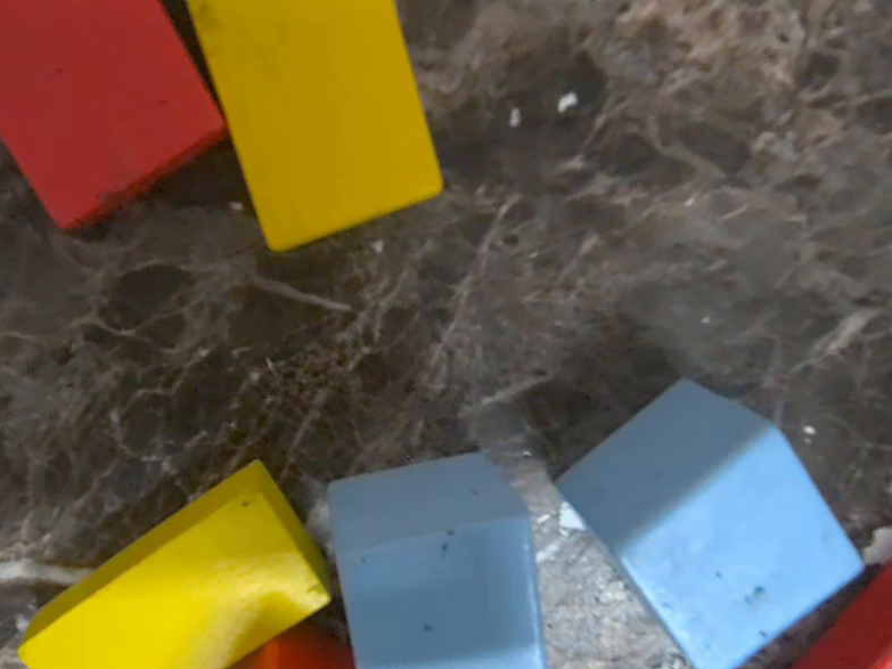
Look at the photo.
Does a 5 centimetres opening suffice to grasp the blue block near [694, 494] across its width? (yes/no)

Yes

Depth reading at the blue block near [694, 494] (cm)?

~11.4 centimetres

